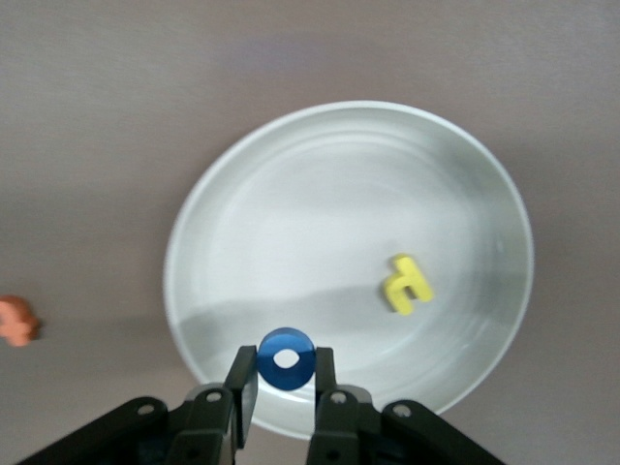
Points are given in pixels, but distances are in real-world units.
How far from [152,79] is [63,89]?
44 mm

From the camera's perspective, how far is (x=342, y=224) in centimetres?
21.3

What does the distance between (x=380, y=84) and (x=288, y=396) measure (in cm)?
19.2

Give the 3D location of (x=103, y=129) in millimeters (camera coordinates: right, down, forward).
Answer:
(-108, -54, 192)

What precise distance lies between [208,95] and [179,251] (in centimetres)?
8.1

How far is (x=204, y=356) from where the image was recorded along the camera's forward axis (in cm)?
21.3

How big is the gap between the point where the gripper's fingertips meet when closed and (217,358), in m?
0.072

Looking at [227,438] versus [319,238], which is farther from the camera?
[319,238]

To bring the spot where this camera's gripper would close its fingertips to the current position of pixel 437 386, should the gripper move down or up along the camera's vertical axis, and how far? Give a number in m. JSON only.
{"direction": "down", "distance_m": 0.036}

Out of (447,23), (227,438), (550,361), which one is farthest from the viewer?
(550,361)

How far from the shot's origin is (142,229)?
0.208m

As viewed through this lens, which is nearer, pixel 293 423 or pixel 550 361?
pixel 293 423

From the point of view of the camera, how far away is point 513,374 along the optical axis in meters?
0.256

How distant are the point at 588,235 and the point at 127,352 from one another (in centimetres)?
29.4

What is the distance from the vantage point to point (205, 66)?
7.39 inches

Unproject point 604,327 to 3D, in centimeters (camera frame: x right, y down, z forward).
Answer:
(19.7, 6.3, 25.0)

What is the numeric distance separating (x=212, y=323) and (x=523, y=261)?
178 millimetres

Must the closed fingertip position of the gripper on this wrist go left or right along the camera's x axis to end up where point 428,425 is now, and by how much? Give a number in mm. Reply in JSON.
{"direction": "right", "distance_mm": 43}

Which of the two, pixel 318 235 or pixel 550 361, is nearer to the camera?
pixel 318 235

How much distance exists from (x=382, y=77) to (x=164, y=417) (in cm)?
18.0

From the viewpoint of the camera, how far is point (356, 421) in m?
0.108

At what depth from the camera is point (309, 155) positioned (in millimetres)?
198

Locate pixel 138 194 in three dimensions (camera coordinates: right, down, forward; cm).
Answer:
(-9.5, -2.2, 20.3)

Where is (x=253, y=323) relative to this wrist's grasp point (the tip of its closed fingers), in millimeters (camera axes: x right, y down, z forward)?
(-25, -6, 61)

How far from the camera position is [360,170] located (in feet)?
0.671

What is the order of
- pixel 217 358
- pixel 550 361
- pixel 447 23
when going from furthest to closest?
pixel 550 361 → pixel 217 358 → pixel 447 23

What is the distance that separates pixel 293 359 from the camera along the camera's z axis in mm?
174
